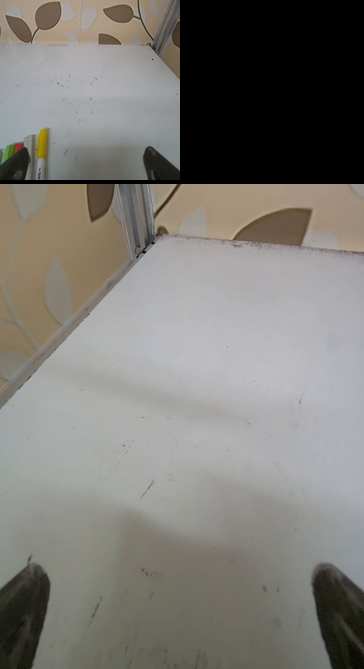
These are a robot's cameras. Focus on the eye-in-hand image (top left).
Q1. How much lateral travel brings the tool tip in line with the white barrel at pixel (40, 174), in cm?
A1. 6.1 cm to the left, approximately.

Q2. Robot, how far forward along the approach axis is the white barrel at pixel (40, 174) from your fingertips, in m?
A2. Still 0.032 m.

